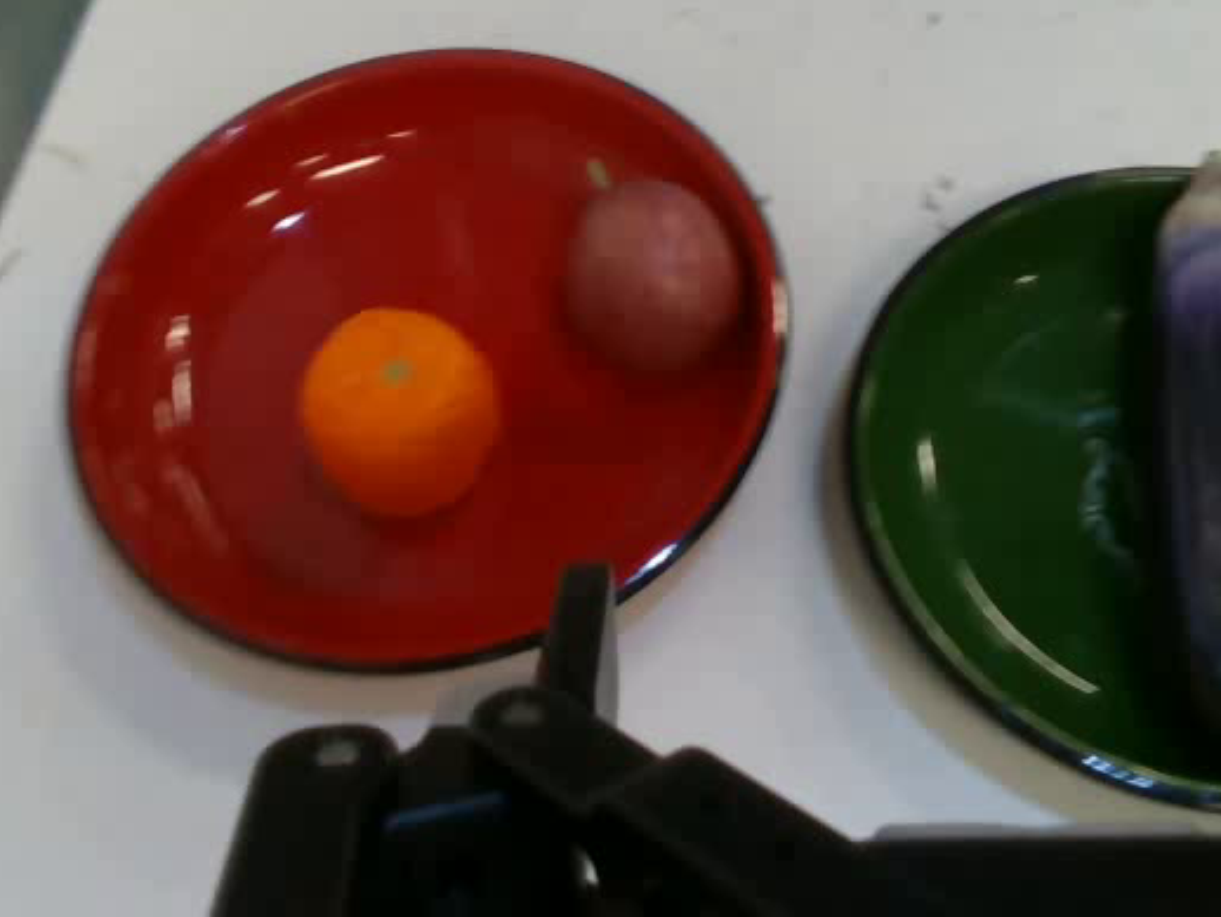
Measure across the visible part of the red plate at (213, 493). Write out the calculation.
Real size ≈ 23.4 cm
Edges: (104, 524), (746, 190)
Apparent size = √((746 - 104)² + (524 - 190)²) = 724 px
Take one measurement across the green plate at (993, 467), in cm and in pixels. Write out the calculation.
Real size ≈ 19.1 cm
Edges: (993, 206), (1110, 784)
Apparent size = √((1110 - 993)² + (784 - 206)²) = 590 px
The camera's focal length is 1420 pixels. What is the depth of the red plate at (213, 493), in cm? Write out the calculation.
Distance from the camera = focal length · real size / apparent size = 1420 · 23.4 / 724 = 45.9 cm
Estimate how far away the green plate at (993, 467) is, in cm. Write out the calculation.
Distance from the camera = focal length · real size / apparent size = 1420 · 19.1 / 590 = 46.0 cm
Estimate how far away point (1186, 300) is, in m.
0.463
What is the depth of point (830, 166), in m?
0.546
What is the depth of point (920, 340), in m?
0.481
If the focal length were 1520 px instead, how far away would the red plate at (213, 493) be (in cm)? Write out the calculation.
Distance from the camera = focal length · real size / apparent size = 1520 · 23.4 / 724 = 49.1 cm
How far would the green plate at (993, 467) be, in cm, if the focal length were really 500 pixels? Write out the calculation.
Distance from the camera = focal length · real size / apparent size = 500 · 19.1 / 590 = 16.2 cm
